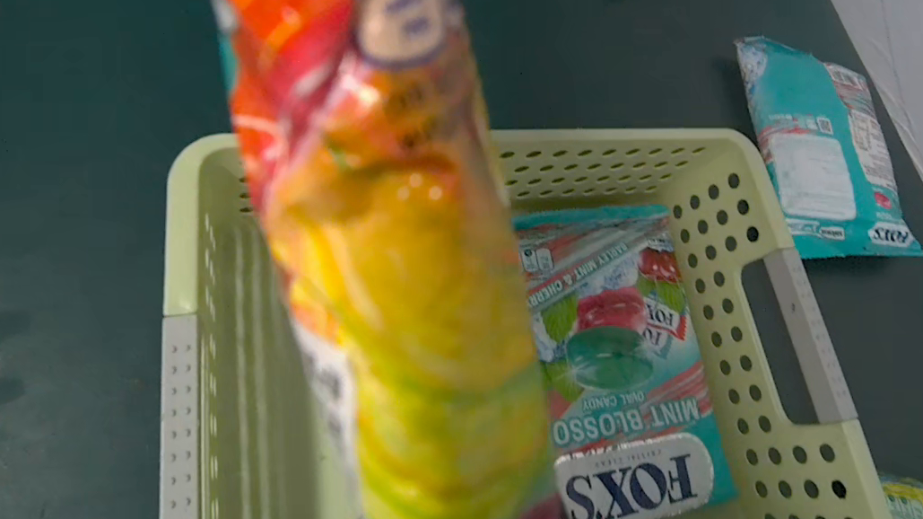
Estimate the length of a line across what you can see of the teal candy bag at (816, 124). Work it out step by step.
Actual size ≈ 16.1 cm
Endpoints: (786, 46), (866, 254)
Apparent size = √((866 - 786)² + (254 - 46)²) = 223 px
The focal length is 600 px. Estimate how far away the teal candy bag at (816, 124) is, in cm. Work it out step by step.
Depth = focal length · actual size / apparent size = 600 · 16.1 / 223 = 43.3 cm
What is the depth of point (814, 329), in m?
0.302
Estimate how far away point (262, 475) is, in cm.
27.4
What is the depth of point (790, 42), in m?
0.552
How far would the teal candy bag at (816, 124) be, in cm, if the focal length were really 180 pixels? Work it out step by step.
Depth = focal length · actual size / apparent size = 180 · 16.1 / 223 = 13.0 cm
